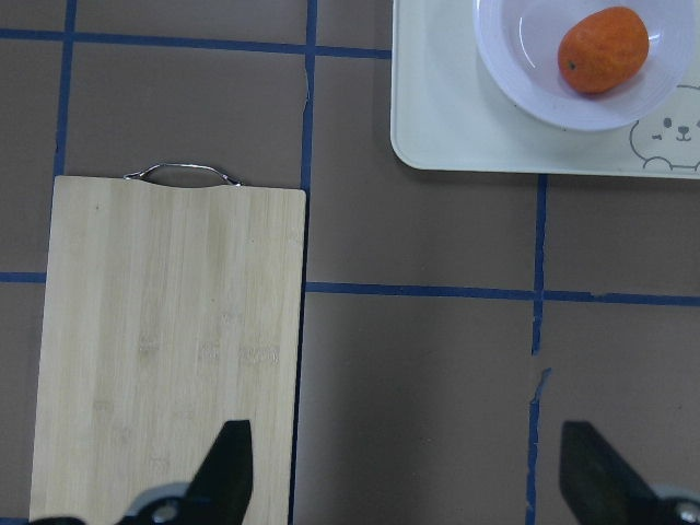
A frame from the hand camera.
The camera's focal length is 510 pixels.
Question: So how far away from us is point [604, 288] in this picture? Report lengths in millimetres. Answer in a sentence.
Answer: Point [604, 288] sits about 516 mm away.

Question: So how far away from us is point [385, 329] in this picture? Report lengths in millimetres. Tell me briefly.
Answer: Depth: 507 mm.

Question: How long would a straight line from point [671, 184] to point [385, 329] be? Report lengths in millimetres. Answer in a sentence.
Answer: The distance is about 334 mm.

Question: Depth estimate for point [82, 109], please. Report lengths in millimetres. Tell me briefly.
Answer: 502 mm from the camera.

